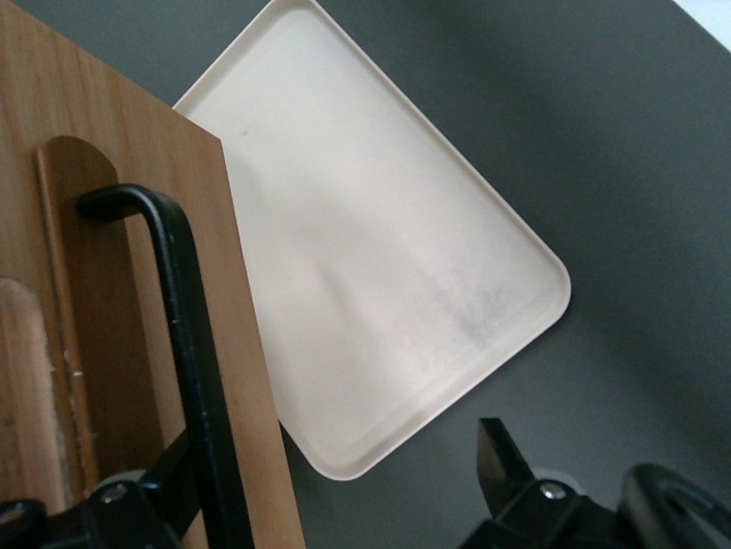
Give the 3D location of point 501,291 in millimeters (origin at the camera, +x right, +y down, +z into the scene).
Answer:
(107, 13, 358)

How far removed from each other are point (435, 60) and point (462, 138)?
7.4 centimetres

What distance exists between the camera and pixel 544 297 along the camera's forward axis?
0.349 metres

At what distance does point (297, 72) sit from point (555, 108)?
0.232m

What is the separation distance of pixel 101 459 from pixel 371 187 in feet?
0.998

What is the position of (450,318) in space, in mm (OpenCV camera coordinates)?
(66, 36, 368)

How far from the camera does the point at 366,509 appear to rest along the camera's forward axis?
382 millimetres

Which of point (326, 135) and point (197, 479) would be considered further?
point (326, 135)

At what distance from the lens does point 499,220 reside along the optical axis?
14.22 inches

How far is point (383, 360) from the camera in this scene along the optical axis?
0.381 m

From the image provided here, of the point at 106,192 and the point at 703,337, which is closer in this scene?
the point at 106,192

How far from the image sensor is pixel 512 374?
355 millimetres

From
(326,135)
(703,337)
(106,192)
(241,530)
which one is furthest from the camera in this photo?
(326,135)

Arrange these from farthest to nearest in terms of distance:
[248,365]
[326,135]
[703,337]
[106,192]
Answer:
1. [326,135]
2. [703,337]
3. [248,365]
4. [106,192]

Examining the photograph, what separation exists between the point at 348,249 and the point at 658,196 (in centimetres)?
24.9

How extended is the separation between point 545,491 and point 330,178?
1.119 ft

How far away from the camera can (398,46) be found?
38.7 cm

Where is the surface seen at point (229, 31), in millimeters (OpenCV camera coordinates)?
(-140, -240, 430)

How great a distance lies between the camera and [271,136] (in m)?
0.415

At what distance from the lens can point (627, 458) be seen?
332mm

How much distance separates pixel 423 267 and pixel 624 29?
0.800 feet

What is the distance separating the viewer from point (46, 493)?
0.381 feet

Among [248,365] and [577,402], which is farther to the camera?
[577,402]
